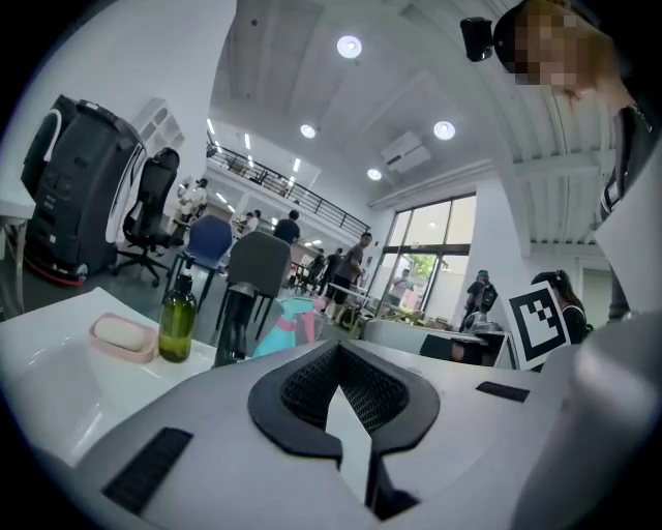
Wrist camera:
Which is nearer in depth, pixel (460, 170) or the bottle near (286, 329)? That's the bottle near (286, 329).
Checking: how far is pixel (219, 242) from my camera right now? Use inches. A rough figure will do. 53 in.
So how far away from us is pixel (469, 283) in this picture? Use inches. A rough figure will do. Maybe 105 in.
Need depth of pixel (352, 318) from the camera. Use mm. It's about 2358 mm away.
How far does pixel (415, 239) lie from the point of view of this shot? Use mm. Depth: 4914 mm.
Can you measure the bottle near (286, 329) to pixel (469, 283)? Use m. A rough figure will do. It comes to 3.79 m.
